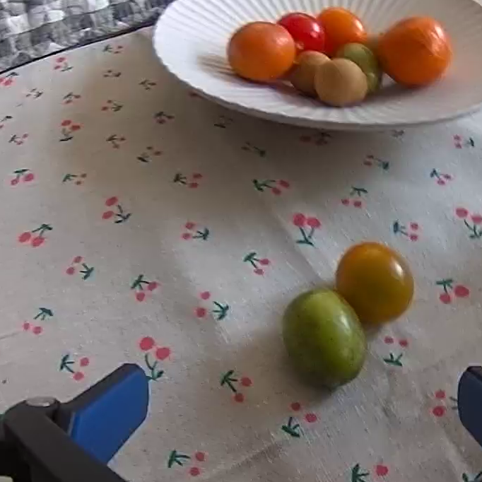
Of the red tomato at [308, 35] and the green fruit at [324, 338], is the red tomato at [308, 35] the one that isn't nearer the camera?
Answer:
yes
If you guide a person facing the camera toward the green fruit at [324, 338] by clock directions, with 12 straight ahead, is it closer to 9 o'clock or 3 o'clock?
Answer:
9 o'clock
